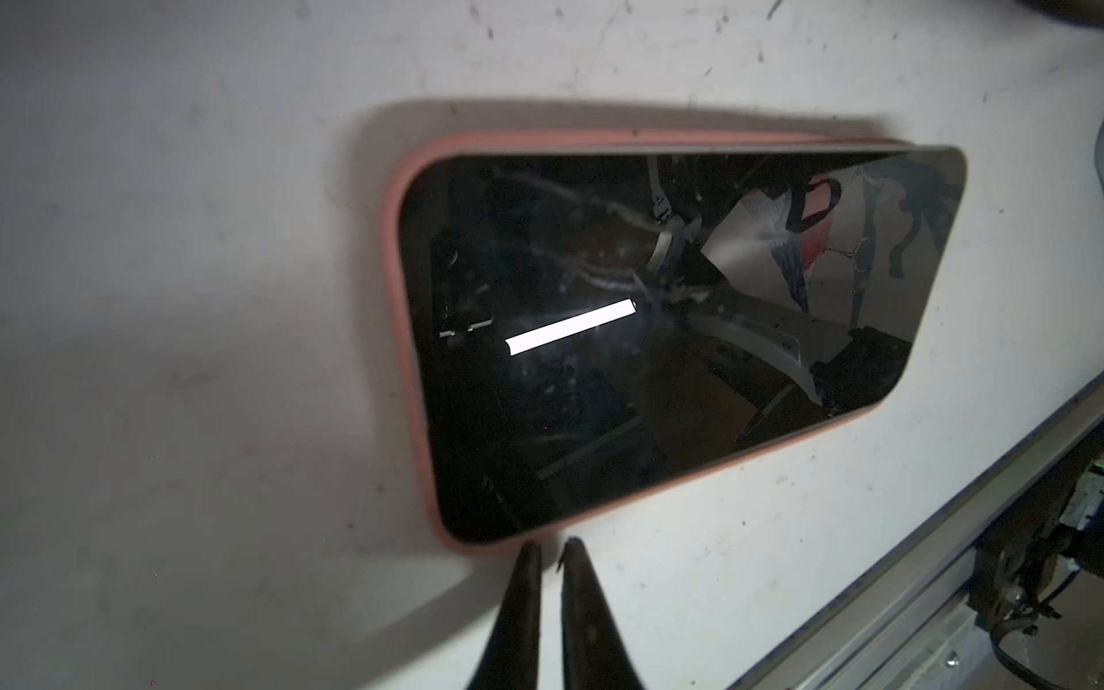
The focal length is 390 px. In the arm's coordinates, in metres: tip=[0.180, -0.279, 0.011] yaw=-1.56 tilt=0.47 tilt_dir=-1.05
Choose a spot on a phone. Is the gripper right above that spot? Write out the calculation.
Phone: at (657, 298)
Going straight down, the gripper lands at: (539, 550)
Error right in the picture ≈ 0.021 m
Error up in the picture ≈ 0.060 m
Picture right, in the arm's axes = (cos(yaw), sin(yaw)) = (cos(-1.56), sin(-1.56)) = (0.011, -1.000)
Picture up, in the arm's axes = (-sin(yaw), cos(yaw)) = (1.000, 0.011)
Move = error right × picture right + error up × picture up = 0.021 × (0.011, -1.000) + 0.060 × (1.000, 0.011) = (0.060, -0.020) m
Target = tip + move = (0.180, -0.279) + (0.060, -0.020) = (0.240, -0.299) m
Length of the move = √(0.060² + (-0.020)²) = 0.063 m
Lined up (within 0.02 m)? 0.063 ≥ 0.02, so no
